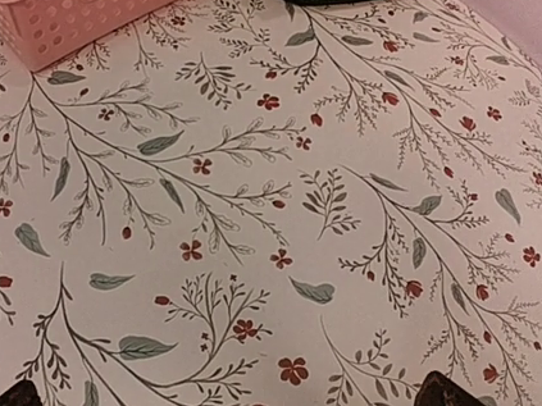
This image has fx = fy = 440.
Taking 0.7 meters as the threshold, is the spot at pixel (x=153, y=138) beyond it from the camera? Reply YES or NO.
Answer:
NO
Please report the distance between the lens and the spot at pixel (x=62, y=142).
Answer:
Around 28.6 centimeters.
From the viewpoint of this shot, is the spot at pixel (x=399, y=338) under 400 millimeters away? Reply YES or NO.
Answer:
YES
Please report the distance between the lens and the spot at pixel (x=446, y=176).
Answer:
Close to 31.8 centimeters.
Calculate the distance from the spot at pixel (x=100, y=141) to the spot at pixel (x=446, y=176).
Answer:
Straight line: 25.9 centimeters.
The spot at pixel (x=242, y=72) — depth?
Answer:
34.4 centimeters from the camera.
